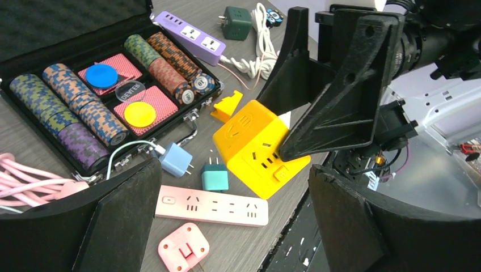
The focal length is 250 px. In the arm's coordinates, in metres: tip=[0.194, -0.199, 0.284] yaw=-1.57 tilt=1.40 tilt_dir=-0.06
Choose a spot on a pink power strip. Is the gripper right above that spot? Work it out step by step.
Pink power strip: pixel (212, 205)
Spot straight below the gripper: (181, 231)
Offset right in the picture ≈ 0.044 m
Offset up in the picture ≈ 0.040 m
Picture right, in the arm's axes = (cos(yaw), sin(yaw)) = (cos(-1.57), sin(-1.57)) = (0.001, -1.000)
Picture up, in the arm's axes = (-sin(yaw), cos(yaw)) = (1.000, 0.001)
Move = offset right × picture right + offset up × picture up = 0.044 × (0.001, -1.000) + 0.040 × (1.000, 0.001) = (0.040, -0.044) m
Target = tip + move = (0.194, -0.199) + (0.040, -0.044) = (0.234, -0.243) m
Length of the move = √(0.040² + (-0.044)²) = 0.059 m
Lined up (within 0.02 m)? 0.059 ≥ 0.02, so no
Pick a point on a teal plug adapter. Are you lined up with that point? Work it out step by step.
Teal plug adapter: pixel (214, 177)
Spot straight below the gripper: (181, 231)
Offset right in the picture ≈ 0.045 m
Offset up in the picture ≈ 0.087 m
Picture right, in the arm's axes = (cos(yaw), sin(yaw)) = (cos(-1.57), sin(-1.57)) = (0.001, -1.000)
Picture up, in the arm's axes = (-sin(yaw), cos(yaw)) = (1.000, 0.001)
Move = offset right × picture right + offset up × picture up = 0.045 × (0.001, -1.000) + 0.087 × (1.000, 0.001) = (0.087, -0.045) m
Target = tip + move = (0.194, -0.199) + (0.087, -0.045) = (0.281, -0.244) m
Length of the move = √(0.087² + (-0.045)²) = 0.098 m
Lined up (within 0.02 m)? 0.098 ≥ 0.02, so no
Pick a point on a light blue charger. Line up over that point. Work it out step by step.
Light blue charger: pixel (176, 160)
Spot straight below the gripper: (181, 231)
Offset right in the picture ≈ -0.022 m
Offset up in the picture ≈ 0.105 m
Picture right, in the arm's axes = (cos(yaw), sin(yaw)) = (cos(-1.57), sin(-1.57)) = (0.001, -1.000)
Picture up, in the arm's axes = (-sin(yaw), cos(yaw)) = (1.000, 0.001)
Move = offset right × picture right + offset up × picture up = -0.022 × (0.001, -1.000) + 0.105 × (1.000, 0.001) = (0.105, 0.022) m
Target = tip + move = (0.194, -0.199) + (0.105, 0.022) = (0.299, -0.177) m
Length of the move = √(0.105² + 0.022²) = 0.107 m
Lined up before moving (within 0.02 m)? 0.107 ≥ 0.02, so no
